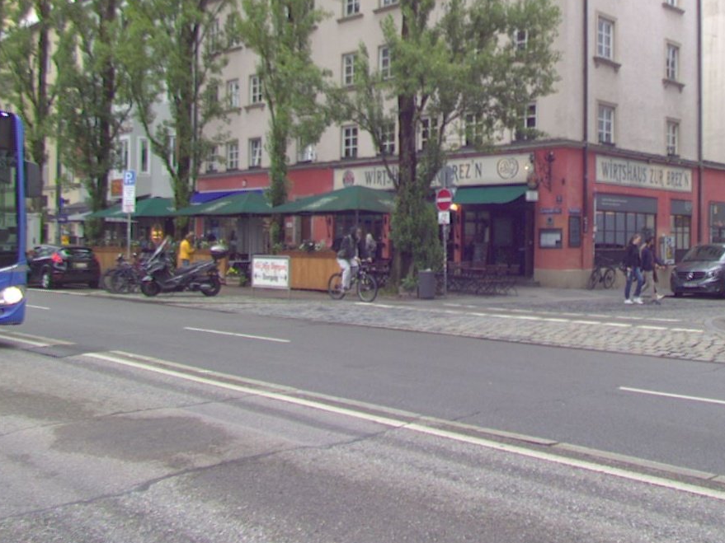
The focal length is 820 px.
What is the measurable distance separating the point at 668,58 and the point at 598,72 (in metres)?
5.39

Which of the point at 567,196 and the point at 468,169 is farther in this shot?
the point at 468,169

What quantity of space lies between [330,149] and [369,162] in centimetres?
279

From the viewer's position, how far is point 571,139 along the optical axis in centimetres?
2606

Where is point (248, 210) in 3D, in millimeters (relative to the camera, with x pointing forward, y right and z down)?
(28483, -3731, -2030)

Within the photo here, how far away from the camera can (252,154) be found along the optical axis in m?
40.2

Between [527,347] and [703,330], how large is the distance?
366 centimetres

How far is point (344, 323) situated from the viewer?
16.7 meters

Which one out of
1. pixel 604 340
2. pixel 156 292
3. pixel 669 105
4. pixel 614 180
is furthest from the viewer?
pixel 669 105

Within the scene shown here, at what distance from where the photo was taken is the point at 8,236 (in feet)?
37.3

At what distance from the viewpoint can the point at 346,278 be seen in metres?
20.7

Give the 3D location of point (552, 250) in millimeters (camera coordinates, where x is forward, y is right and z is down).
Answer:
(26516, 6263, -656)

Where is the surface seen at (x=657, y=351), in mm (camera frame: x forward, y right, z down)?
(11461, 4249, 1129)

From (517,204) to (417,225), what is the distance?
6254 millimetres

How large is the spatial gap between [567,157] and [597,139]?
6.99 ft

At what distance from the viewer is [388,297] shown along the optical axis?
22.8 meters

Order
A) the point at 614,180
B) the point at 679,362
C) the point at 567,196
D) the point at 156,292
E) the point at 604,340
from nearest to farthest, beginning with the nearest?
the point at 679,362 → the point at 604,340 → the point at 156,292 → the point at 567,196 → the point at 614,180

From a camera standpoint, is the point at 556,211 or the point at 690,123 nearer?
the point at 556,211

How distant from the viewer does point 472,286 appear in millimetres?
27833

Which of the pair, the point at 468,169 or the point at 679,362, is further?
the point at 468,169

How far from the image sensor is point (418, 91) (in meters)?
19.5

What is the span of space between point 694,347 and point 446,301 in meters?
10.6

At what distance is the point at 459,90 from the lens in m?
20.0
